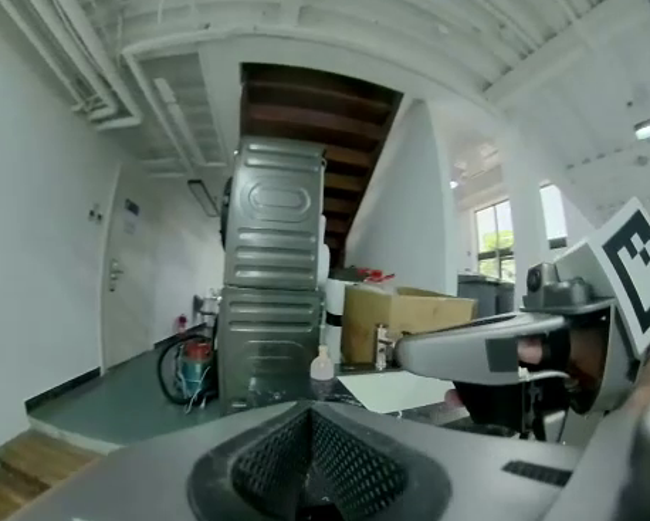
I need to know which of point (189, 273) and the small bottle near (322, 372) is farther from the camera.
Point (189, 273)
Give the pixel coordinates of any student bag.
No student bag in view
